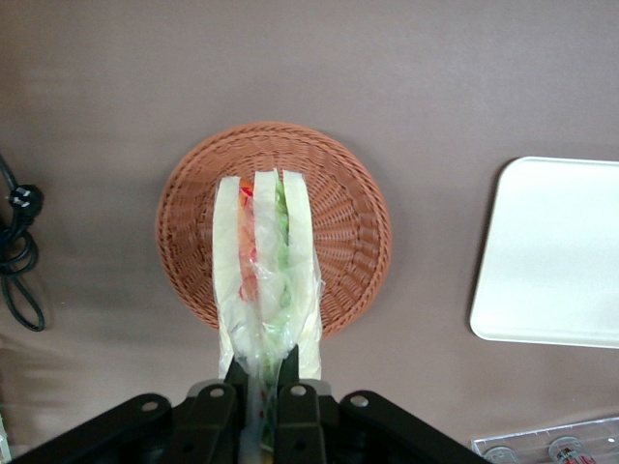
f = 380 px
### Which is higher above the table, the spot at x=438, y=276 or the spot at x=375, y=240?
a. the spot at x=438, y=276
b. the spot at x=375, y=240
b

